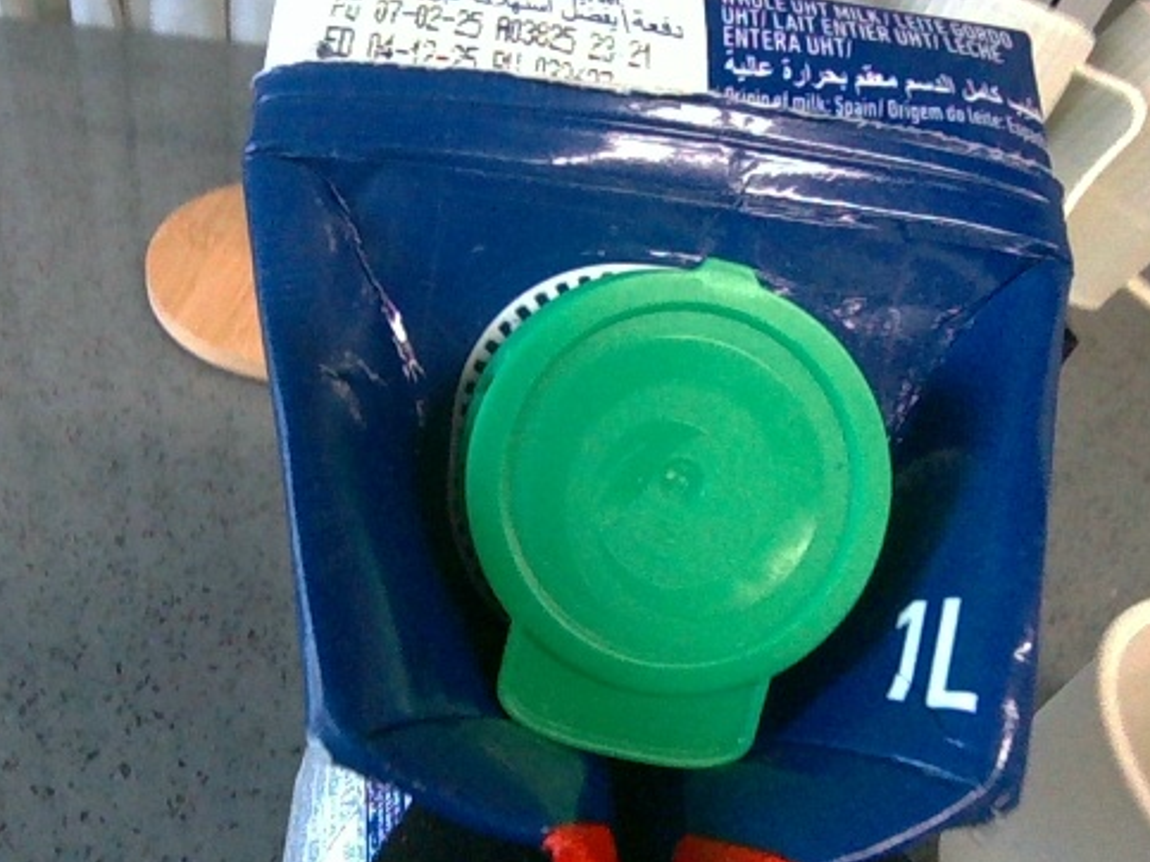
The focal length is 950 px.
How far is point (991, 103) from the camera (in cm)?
8.6
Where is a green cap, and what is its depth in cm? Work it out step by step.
Position in the image: (677, 467)
Endpoints: (645, 272), (720, 762)
Size in pixels = √((720 - 645)² + (762 - 272)²) = 496 px
Physical size ≈ 3.5 cm
Depth = focal length · physical size / size in pixels = 950 · 3.5 / 496 = 6.7 cm
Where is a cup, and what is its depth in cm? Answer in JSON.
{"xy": [1132, 813], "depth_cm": 17.9}
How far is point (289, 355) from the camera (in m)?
0.076
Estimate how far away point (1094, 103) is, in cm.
33.9
